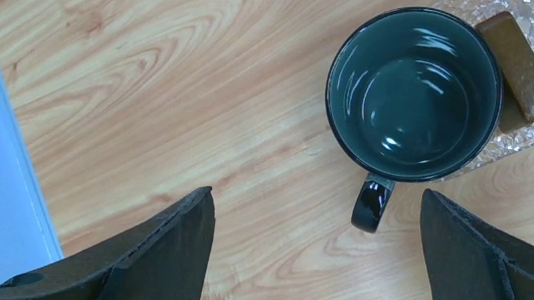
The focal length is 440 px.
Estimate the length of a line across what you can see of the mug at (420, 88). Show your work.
True span: about 9.0 cm
Endpoints: (342, 147), (486, 41)
Span in the image = sqrt((486 - 342)^2 + (147 - 41)^2) = 179 px
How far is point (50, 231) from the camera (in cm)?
39.5
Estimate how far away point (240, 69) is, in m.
0.34
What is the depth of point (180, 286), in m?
0.11
